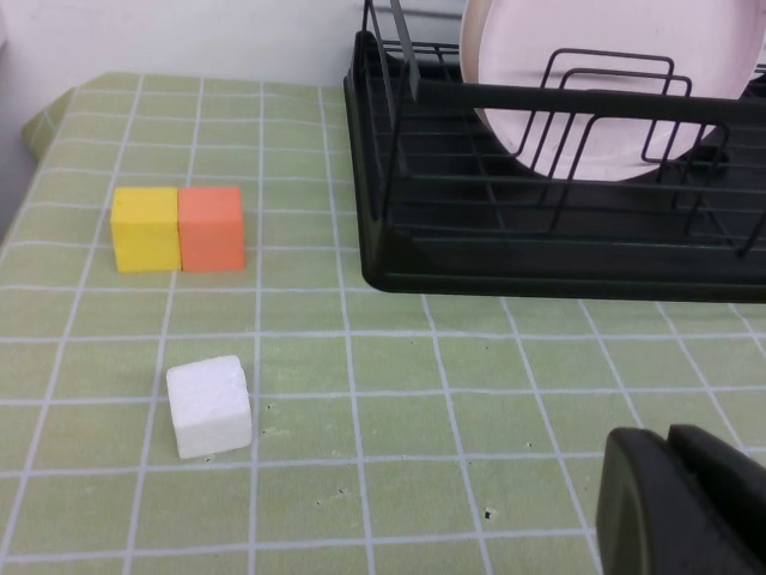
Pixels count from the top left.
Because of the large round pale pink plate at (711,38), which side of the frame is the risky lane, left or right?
right
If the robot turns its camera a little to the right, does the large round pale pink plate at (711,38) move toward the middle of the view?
yes
